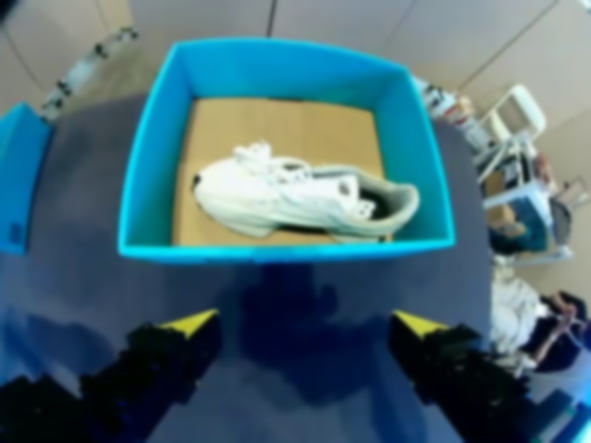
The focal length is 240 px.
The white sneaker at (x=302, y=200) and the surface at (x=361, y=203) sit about 114 millimetres from each other.
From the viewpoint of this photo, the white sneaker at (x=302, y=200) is 254 millimetres away.
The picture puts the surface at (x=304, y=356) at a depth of 314 millimetres.
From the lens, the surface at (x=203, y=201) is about 284 millimetres away.
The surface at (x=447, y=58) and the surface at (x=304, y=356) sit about 2058 millimetres from each other.
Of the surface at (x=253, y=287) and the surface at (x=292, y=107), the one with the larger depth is the surface at (x=292, y=107).
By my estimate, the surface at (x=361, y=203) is 328 millimetres from the camera.
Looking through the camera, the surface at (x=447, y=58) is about 1196 millimetres away.
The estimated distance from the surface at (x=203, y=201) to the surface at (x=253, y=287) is 139 millimetres.
